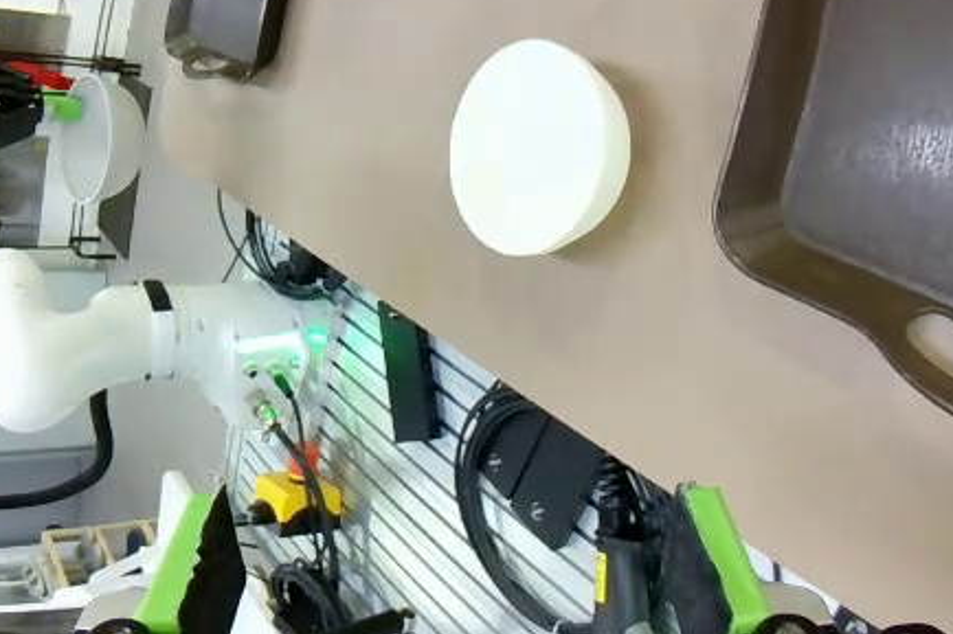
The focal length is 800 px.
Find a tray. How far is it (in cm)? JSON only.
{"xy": [932, 161], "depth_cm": 28.1}
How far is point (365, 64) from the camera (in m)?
0.607
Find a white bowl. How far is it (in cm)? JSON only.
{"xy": [543, 150], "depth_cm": 39.5}
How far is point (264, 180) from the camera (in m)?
0.745
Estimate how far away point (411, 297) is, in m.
0.561
